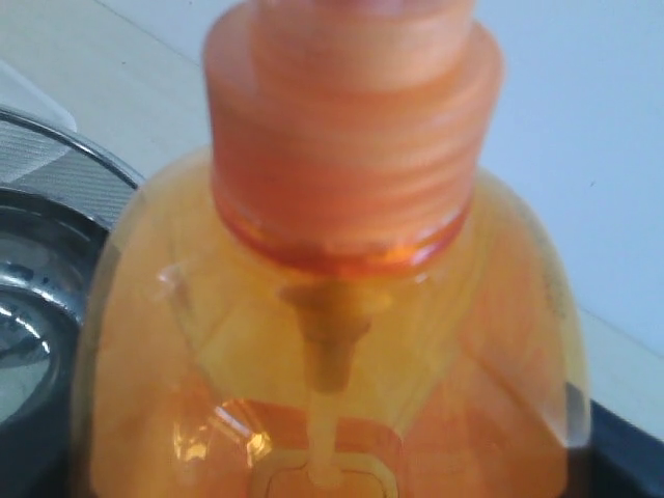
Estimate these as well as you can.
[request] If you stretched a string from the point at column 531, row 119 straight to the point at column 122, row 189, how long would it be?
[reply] A straight line from the point at column 531, row 119 to the point at column 122, row 189 would be 272 mm long.
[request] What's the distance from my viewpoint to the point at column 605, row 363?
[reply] The depth of the point at column 605, row 363 is 404 mm.
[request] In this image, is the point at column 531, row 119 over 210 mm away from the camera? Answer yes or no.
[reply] yes
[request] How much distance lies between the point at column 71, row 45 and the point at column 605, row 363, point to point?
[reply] Between the point at column 71, row 45 and the point at column 605, row 363, the distance is 481 mm.
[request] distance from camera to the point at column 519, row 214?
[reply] The camera sees the point at column 519, row 214 at a depth of 404 mm.
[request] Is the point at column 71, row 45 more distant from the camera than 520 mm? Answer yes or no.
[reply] no
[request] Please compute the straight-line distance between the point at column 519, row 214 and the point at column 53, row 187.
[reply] The direct distance between the point at column 519, row 214 and the point at column 53, row 187 works out to 324 mm.
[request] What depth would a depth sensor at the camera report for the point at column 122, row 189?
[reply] Relative to the camera, the point at column 122, row 189 sits at a depth of 232 mm.
